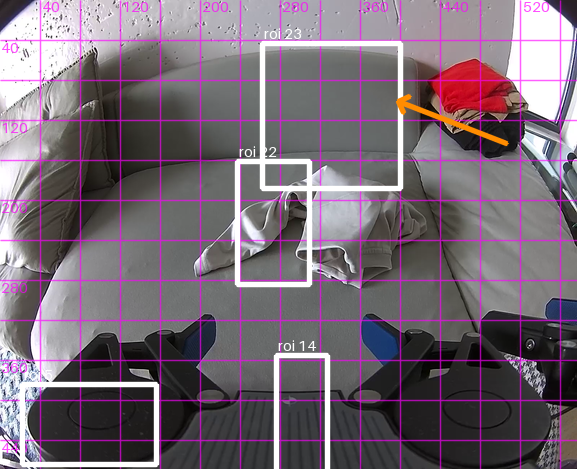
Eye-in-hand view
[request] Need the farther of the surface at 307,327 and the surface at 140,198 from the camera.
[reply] The surface at 140,198
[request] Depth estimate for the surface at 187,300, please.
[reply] 36 centimeters
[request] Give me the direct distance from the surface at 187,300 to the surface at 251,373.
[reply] 14 centimeters
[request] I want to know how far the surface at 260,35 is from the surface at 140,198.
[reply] 56 centimeters
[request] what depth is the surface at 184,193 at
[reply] 55 centimeters
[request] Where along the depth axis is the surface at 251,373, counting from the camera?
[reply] 28 centimeters
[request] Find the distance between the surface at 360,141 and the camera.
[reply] 63 centimeters
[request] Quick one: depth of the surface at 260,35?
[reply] 58 centimeters
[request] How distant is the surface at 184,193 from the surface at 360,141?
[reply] 44 centimeters
